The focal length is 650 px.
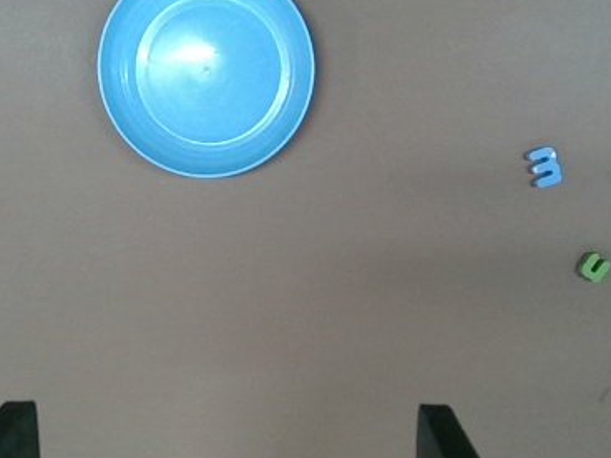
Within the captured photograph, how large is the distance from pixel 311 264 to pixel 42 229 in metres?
0.269

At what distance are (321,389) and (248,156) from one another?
0.827 ft

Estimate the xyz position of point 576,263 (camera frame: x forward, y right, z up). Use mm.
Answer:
(653, 267, -33)

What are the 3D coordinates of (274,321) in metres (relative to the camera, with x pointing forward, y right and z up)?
(0.653, -0.032, -0.092)

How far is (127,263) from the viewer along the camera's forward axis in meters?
0.635

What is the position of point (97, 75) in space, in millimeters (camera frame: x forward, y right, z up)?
(596, -199, 146)

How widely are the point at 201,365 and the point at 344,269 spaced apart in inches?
6.95

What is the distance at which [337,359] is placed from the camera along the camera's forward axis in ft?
2.179

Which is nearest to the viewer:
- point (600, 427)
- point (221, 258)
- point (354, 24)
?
point (354, 24)

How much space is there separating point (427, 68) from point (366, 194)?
13.3cm

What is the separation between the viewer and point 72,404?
664 millimetres

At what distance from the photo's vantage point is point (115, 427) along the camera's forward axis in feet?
2.202

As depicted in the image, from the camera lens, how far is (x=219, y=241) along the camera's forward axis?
24.95 inches

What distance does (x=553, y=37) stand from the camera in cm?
60.6

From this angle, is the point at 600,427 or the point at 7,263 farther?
the point at 600,427

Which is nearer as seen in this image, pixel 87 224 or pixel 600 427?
pixel 87 224

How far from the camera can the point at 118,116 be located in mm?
584

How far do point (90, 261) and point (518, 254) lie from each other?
0.425 metres

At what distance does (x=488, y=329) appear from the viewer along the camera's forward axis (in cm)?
66.4

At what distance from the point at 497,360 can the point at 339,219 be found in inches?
8.60

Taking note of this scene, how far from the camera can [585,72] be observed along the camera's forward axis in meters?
0.614

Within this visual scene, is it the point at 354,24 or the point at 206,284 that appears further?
the point at 206,284

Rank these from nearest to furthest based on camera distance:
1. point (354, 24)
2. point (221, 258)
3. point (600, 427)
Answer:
point (354, 24) → point (221, 258) → point (600, 427)
